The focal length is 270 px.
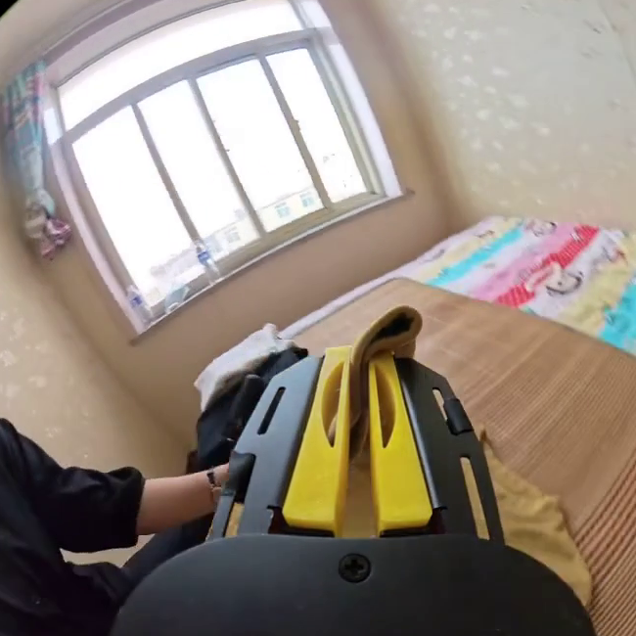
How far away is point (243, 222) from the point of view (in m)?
1.805

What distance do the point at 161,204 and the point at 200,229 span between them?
1.056 ft

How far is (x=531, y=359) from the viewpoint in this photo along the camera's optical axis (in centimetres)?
55.0

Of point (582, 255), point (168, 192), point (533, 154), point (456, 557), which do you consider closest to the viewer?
point (456, 557)

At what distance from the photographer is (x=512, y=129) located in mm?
1077

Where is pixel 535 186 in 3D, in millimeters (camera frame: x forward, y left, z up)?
(1132, -1158, 784)

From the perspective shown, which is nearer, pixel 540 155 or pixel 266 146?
pixel 540 155

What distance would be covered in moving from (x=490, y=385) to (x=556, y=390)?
0.530ft

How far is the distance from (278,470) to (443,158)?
2.165m

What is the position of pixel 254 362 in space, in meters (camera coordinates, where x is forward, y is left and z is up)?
(0.978, 0.231, -0.156)

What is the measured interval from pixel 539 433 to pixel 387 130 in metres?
2.027

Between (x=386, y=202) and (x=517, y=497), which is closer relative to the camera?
(x=517, y=497)

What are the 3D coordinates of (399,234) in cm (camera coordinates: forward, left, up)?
(186.0, -56.3, 60.5)

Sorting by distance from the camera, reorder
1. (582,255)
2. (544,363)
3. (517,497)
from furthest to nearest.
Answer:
(582,255), (544,363), (517,497)

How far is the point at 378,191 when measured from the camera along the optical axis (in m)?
1.912

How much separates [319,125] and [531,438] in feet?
7.279

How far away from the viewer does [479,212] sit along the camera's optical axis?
160.7 cm

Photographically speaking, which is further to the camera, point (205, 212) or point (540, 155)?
point (205, 212)

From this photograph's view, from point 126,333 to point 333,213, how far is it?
1603mm

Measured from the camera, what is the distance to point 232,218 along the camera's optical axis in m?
1.782

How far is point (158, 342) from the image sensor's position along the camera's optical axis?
169.0 centimetres

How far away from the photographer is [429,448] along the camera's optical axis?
0.067 m

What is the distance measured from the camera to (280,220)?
74.12 inches
